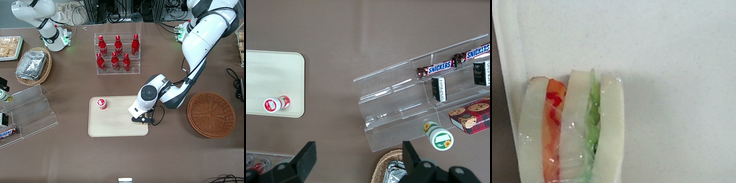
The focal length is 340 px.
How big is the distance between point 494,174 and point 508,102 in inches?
1.91

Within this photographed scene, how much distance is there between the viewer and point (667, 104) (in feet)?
0.664

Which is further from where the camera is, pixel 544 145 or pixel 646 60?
pixel 646 60

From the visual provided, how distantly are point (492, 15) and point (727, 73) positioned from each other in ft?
0.465

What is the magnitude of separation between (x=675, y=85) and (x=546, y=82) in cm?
7.8

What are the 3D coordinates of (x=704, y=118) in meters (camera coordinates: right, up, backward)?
(0.055, -0.017, -0.203)

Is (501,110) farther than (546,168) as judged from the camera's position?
Yes

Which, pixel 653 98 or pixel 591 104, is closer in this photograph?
pixel 591 104

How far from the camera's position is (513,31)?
0.643ft

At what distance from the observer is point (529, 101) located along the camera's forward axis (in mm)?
158

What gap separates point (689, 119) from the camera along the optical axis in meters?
0.203

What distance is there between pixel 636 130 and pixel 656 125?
1.3cm

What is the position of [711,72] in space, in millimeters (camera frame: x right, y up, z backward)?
(58, 11, -201)

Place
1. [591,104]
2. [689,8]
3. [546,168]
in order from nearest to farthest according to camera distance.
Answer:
[546,168]
[591,104]
[689,8]

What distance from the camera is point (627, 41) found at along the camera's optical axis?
0.198m

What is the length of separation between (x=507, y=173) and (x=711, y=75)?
0.459 feet

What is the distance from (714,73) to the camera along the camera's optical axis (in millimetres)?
201

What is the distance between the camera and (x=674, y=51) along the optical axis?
199 mm

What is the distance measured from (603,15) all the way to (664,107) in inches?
2.53

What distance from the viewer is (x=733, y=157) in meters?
0.206

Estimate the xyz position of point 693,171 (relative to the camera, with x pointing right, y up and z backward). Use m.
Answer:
(0.050, -0.050, -0.207)

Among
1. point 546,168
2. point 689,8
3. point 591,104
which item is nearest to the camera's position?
point 546,168

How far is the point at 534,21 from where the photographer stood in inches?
7.72
